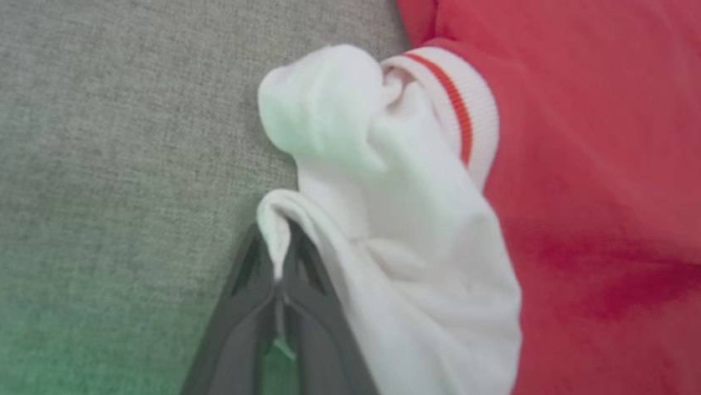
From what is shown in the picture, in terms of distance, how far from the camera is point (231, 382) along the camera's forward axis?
0.201 ft

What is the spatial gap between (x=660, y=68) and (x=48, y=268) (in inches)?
9.12

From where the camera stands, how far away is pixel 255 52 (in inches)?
4.28

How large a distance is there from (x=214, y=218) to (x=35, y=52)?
60 mm

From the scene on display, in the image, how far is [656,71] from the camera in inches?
7.26

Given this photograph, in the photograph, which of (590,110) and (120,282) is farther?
(590,110)

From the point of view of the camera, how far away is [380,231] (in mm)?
101

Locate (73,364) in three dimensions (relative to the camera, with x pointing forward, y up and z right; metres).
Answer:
(0.076, -0.034, -0.055)

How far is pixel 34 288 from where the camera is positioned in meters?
0.075

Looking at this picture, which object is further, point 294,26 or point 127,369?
point 294,26

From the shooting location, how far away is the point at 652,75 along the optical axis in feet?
0.600

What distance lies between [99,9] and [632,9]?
0.715 feet

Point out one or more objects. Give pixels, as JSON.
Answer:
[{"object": "striped rib band", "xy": [461, 108]}]

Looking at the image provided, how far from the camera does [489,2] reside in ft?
0.502

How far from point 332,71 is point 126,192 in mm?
54

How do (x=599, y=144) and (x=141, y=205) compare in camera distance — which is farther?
(x=599, y=144)

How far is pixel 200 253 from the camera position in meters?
0.090

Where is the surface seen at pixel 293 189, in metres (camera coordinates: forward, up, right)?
(0.101, 0.002, -0.014)
